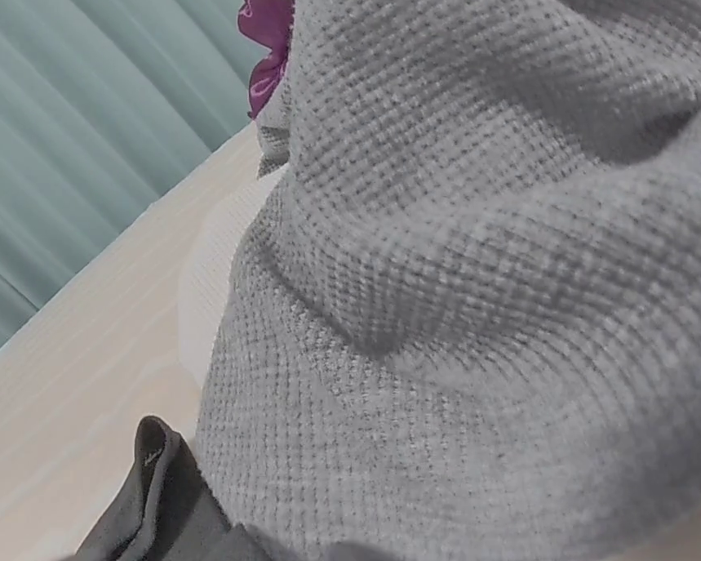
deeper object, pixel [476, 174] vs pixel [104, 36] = Pixel [104, 36].
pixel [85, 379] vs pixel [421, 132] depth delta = 191 millimeters.
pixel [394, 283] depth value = 81 millimeters.
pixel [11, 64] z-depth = 900 millimeters.
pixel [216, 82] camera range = 1191 millimeters.
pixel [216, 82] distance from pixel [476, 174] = 1312 millimeters.
